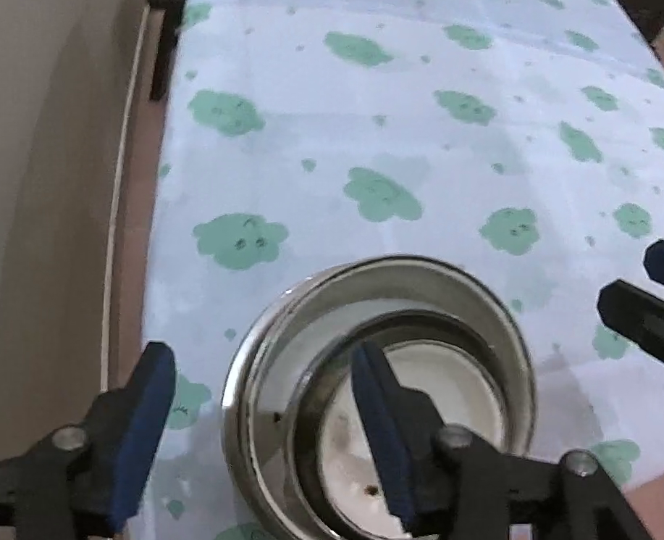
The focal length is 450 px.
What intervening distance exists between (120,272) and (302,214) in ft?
2.756

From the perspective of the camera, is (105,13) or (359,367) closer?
(359,367)

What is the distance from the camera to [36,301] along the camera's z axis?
1.804 feet

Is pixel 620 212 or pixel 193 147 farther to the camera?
pixel 620 212

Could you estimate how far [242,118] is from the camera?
0.358 meters

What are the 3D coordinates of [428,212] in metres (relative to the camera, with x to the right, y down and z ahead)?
(0.081, -0.046, 0.361)

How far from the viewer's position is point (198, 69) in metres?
0.372

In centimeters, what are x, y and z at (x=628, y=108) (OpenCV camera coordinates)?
(43.0, -21.2, 49.3)

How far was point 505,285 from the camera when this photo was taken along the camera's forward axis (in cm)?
35.1

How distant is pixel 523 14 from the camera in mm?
522

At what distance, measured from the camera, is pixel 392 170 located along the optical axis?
36.9cm

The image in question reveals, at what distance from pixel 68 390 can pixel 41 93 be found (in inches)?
19.75

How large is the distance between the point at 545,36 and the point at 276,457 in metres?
0.614

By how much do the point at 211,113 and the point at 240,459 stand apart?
0.284 metres

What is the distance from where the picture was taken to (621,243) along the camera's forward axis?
39.8 centimetres

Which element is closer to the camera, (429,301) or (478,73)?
(429,301)

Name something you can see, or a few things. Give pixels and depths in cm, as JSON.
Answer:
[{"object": "nested bowls", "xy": [460, 391], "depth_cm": 22.6}, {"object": "table", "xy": [419, 93], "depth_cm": 40.8}]

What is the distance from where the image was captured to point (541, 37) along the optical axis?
0.506 metres
